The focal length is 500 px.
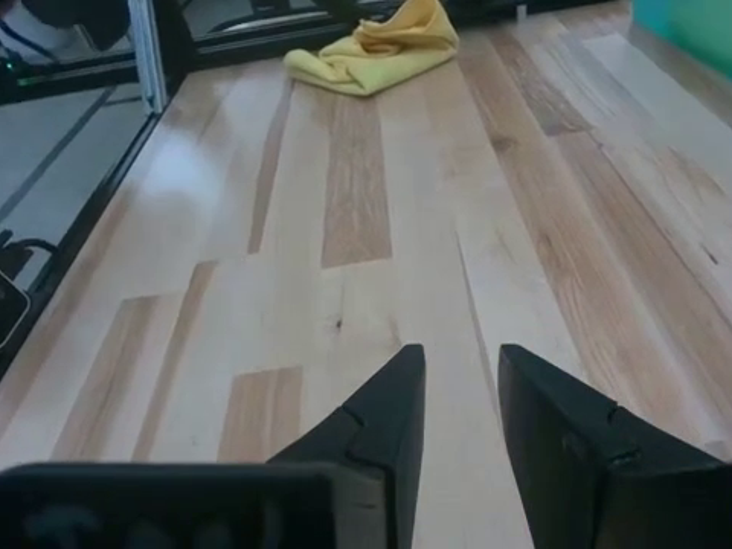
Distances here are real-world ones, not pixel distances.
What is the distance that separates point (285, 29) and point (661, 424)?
0.599 m

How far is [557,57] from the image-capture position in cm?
47.9

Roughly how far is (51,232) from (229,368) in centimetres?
23.0

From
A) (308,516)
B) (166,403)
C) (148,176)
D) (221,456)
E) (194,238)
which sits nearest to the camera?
(308,516)

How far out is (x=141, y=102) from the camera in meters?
0.574

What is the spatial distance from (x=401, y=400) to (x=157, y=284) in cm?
29.5

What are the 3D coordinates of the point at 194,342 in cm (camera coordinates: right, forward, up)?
(-9.6, 29.1, -3.9)

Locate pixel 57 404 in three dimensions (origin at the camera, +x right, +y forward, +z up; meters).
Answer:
(-0.163, 0.277, -0.069)

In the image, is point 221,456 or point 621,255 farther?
point 621,255

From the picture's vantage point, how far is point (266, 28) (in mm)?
635

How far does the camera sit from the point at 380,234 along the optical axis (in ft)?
1.084

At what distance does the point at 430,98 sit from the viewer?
461 millimetres

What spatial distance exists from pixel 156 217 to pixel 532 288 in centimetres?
28.8

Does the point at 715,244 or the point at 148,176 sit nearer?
the point at 715,244

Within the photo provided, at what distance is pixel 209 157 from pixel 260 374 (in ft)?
0.838

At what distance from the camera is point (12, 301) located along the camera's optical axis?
0.314m

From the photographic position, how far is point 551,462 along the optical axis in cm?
7.4

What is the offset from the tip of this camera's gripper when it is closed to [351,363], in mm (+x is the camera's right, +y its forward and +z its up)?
(-28, 150, -27)

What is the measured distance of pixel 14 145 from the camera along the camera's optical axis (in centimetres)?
55.0

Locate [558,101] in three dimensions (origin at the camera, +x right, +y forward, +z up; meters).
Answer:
(0.167, 0.414, 0.150)

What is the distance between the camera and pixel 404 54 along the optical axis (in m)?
0.499

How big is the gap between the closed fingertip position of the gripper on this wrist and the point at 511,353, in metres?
0.013

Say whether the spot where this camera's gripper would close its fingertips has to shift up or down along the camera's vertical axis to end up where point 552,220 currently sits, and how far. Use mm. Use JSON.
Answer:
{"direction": "up", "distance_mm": 54}

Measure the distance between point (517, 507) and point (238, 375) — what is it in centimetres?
15.3

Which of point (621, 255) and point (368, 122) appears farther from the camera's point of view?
point (368, 122)

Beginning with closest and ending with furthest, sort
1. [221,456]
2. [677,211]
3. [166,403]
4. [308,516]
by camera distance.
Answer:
[308,516] → [221,456] → [166,403] → [677,211]

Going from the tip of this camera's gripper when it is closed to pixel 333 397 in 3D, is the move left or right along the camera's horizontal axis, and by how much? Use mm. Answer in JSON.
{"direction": "left", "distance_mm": 36}
